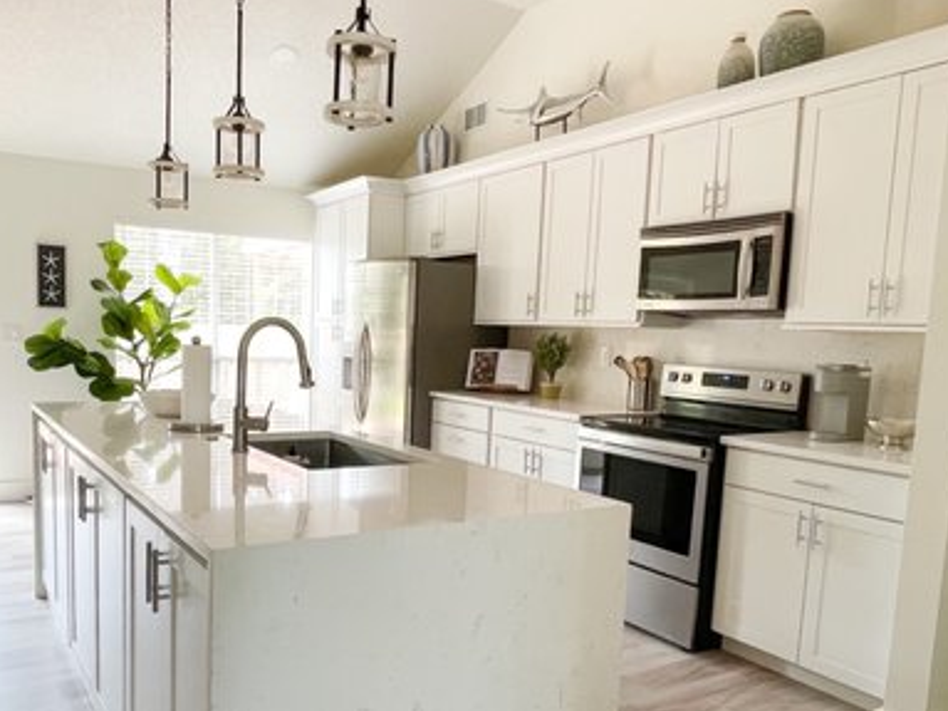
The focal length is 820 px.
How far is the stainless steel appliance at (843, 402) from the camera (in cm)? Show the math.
Edges: (838, 363), (838, 441)
Real size ~ 30.5 cm
Apparent size = 441 - 363 = 78 px
Distance = focal length * real size / apparent size = 820 * 30.5 / 78 = 320.6 cm
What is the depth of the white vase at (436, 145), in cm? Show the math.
Edges: (436, 123), (436, 171)
Real size ~ 31.6 cm
Apparent size = 171 - 123 = 48 px
Distance = focal length * real size / apparent size = 820 * 31.6 / 48 = 539.8 cm
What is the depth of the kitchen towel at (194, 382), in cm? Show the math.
Edges: (197, 338), (195, 426)
Real size ~ 29.8 cm
Apparent size = sqrt((197 - 195)**2 + (426 - 338)**2) = 88 px
Distance = focal length * real size / apparent size = 820 * 29.8 / 88 = 277.7 cm
